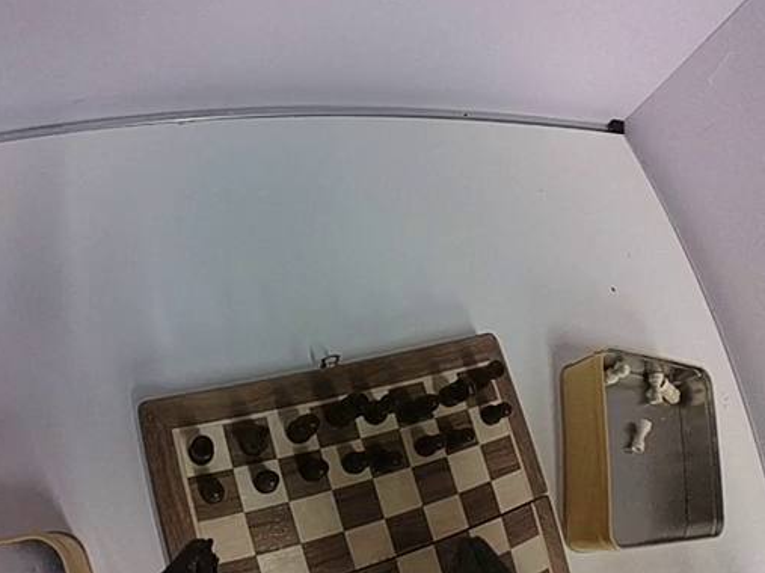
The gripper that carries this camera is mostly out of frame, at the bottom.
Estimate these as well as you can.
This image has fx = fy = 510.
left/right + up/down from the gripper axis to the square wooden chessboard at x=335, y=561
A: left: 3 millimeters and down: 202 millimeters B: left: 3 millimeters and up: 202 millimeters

A: left: 3 millimeters and down: 202 millimeters

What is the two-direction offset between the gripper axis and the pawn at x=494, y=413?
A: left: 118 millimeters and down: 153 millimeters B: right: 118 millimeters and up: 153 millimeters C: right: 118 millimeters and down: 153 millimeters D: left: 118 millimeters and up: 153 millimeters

C: right: 118 millimeters and down: 153 millimeters

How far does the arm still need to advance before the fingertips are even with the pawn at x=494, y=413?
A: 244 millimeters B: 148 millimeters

A: 244 millimeters

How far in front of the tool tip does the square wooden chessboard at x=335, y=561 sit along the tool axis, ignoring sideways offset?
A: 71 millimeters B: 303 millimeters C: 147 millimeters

C: 147 millimeters

